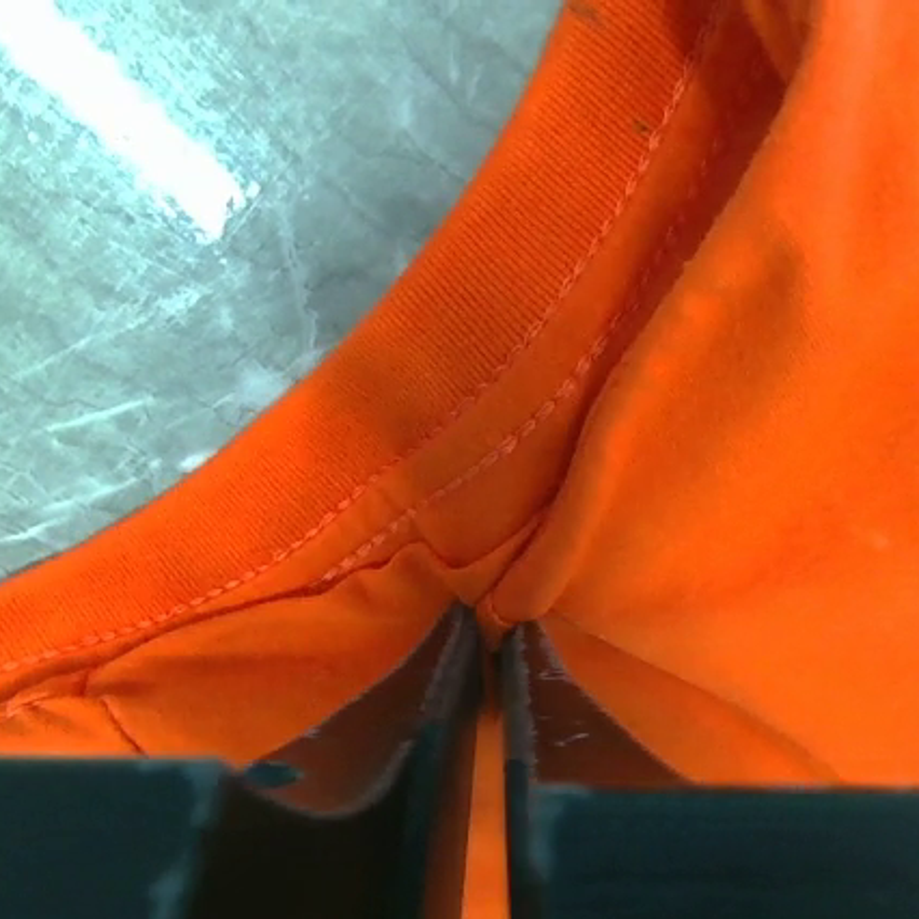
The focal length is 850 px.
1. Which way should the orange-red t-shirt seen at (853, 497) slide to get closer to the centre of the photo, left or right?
left
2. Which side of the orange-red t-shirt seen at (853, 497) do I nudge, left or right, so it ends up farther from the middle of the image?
left
